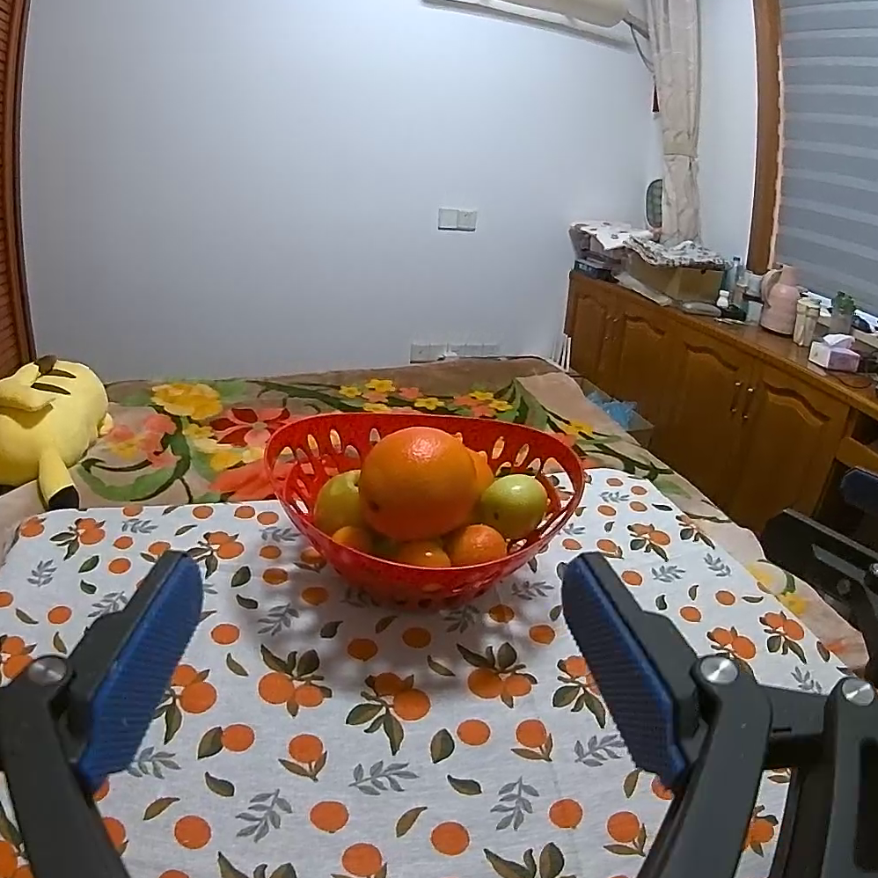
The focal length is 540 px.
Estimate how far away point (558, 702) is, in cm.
31.7
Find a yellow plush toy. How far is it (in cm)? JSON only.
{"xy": [54, 406], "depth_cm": 94.7}
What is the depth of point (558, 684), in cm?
33.2
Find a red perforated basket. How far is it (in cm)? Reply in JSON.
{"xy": [308, 449], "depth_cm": 47.4}
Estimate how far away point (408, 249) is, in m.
2.25
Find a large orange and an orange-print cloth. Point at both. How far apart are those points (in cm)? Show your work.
Large orange: at (420, 473), depth ≈ 34.7 cm
Orange-print cloth: at (352, 783), depth ≈ 26.0 cm
Offset in the image plane ≈ 18.0 cm
Depth offset = 34.7 - 26.0 = 8.7 cm
Distance = sqrt(offset in the image plane^2 + depth offset^2) = sqrt(18.0^2 + 8.7^2) = 20.0 cm
